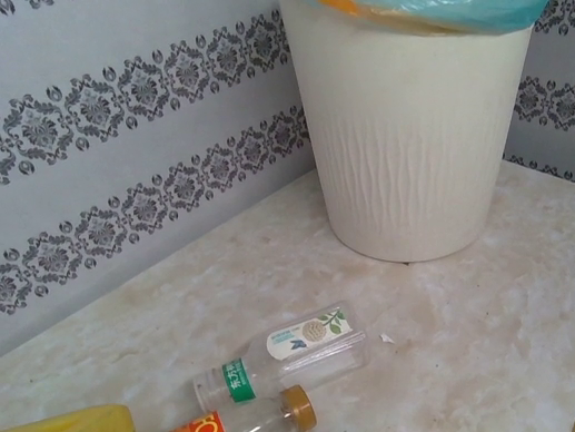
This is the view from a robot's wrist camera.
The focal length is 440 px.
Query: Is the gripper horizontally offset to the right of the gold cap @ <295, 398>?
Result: yes
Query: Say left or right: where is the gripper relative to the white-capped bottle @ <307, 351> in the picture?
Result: right
